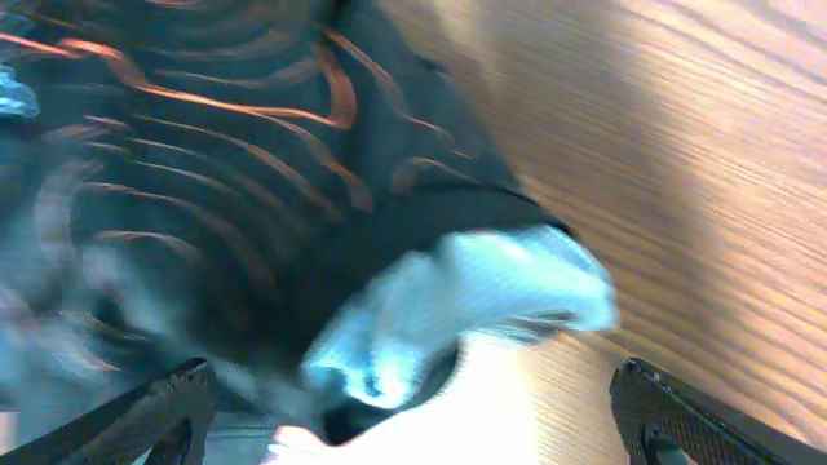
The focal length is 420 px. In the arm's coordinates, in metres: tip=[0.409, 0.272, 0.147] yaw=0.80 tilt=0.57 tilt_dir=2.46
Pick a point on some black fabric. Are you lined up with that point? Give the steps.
Black fabric: pixel (340, 175)
Where the gripper would land: (430, 318)
Gap right in the image ≈ -0.053 m
Gap up in the image ≈ 0.083 m
Image right, in the arm's axes = (cos(yaw), sin(yaw)) = (cos(0.80), sin(0.80)) = (0.697, 0.717)
Image up, in the arm's axes = (-sin(yaw), cos(yaw)) = (-0.717, 0.697)
Move = gap right · image right + gap up · image up = -0.053 · (0.697, 0.717) + 0.083 · (-0.717, 0.697) = (-0.096, 0.020) m
Target = tip + move = (0.409, 0.272) + (-0.096, 0.020) = (0.313, 0.292) m
Length of the move = √((-0.096)² + 0.020²) = 0.098 m
Lined up (within 0.02 m)? 0.098 ≥ 0.02, so no
